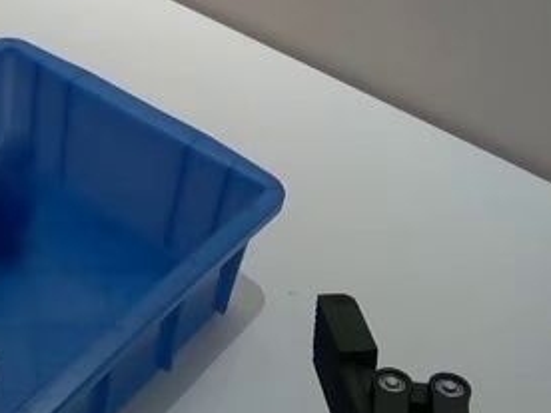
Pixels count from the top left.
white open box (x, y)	Not found
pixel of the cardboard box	Not visible
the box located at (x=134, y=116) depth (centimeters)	38.1
